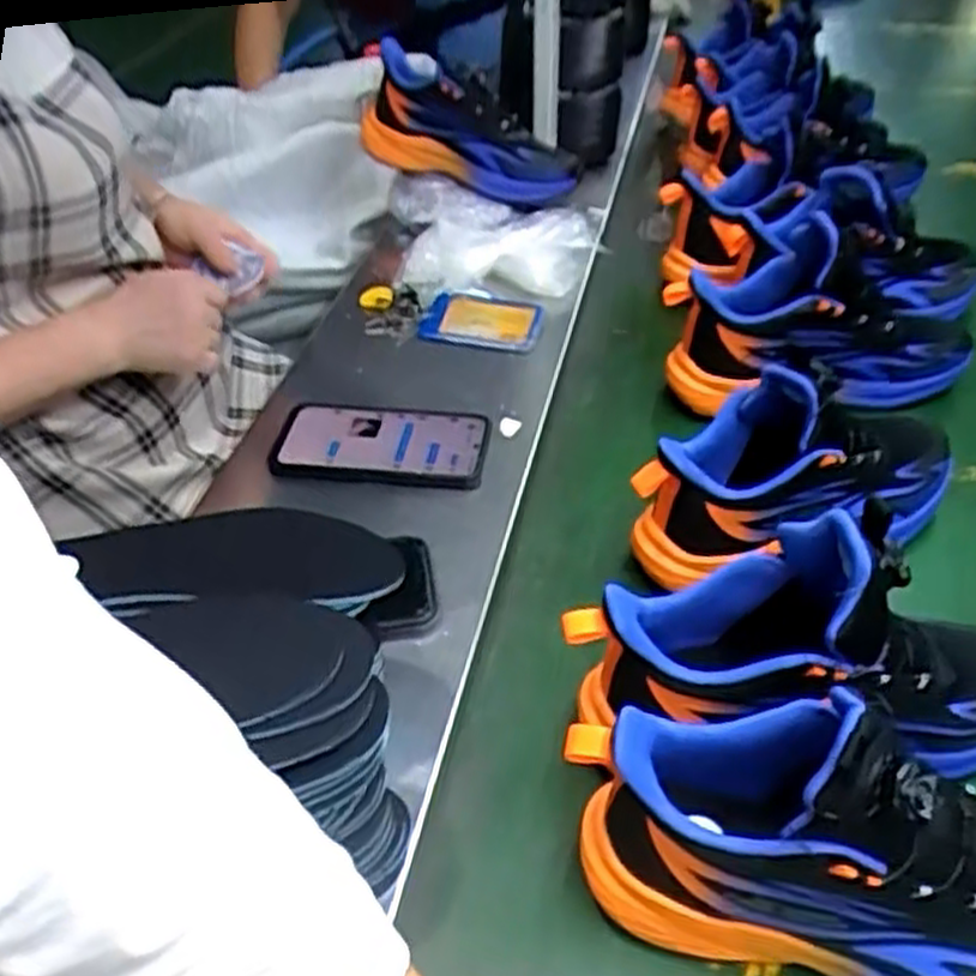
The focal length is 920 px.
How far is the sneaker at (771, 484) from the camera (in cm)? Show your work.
Edges: (637, 494), (945, 433)
Physical span parallel to the image plane: about 22.0 cm
Span in pixels = sqrt((945 - 637)^2 + (494 - 433)^2) = 314 px
Distance from the camera = focal length * physical span / span in pixels = 920 * 22.0 / 314 = 64.5 cm
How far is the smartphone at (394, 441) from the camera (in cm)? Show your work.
Edges: (275, 440), (484, 457)
Physical span parallel to the image plane: about 16.3 cm
Span in pixels = sqrt((484 - 275)^2 + (457 - 440)^2) = 210 px
Distance from the camera = focal length * physical span / span in pixels = 920 * 16.3 / 210 = 71.4 cm
